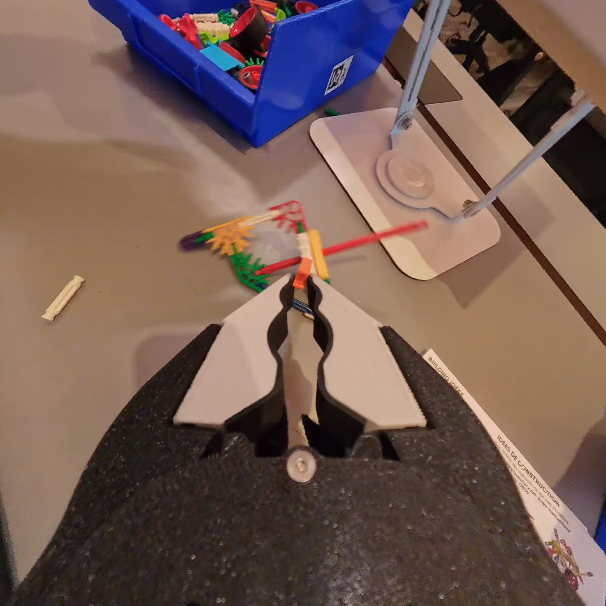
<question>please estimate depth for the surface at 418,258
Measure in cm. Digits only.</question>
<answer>26.1</answer>
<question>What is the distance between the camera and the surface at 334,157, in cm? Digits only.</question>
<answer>28.4</answer>
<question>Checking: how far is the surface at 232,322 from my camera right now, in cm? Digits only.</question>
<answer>9.6</answer>
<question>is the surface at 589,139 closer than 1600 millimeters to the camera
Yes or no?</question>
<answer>Yes</answer>
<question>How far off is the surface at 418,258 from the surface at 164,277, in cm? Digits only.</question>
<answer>23.5</answer>
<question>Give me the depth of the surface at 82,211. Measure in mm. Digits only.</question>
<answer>199</answer>
